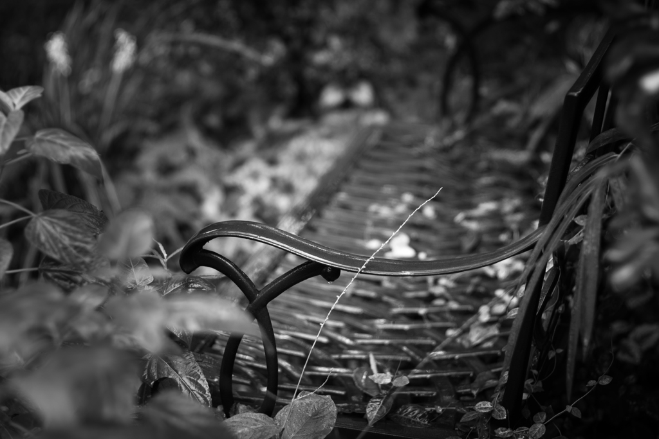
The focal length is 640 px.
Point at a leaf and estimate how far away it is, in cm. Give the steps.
Location: (591, 265)
Edges: (584, 356), (602, 180)
Size in the image = √((602 − 584)² + (356 − 180)²) = 177 px
Real size ≈ 20.2 cm
Depth = focal length × real size / size in the image = 640 × 20.2 / 177 = 73.0 cm
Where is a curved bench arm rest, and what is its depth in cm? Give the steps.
Location: (347, 258)
Edges: (188, 242), (531, 247)
Size in the image = √((531 − 188)² + (247 − 242)²) = 343 px
Real size ≈ 44.9 cm
Depth = focal length × real size / size in the image = 640 × 44.9 / 343 = 83.8 cm
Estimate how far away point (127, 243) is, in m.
0.683
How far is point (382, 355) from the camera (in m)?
1.038
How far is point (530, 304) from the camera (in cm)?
79.1
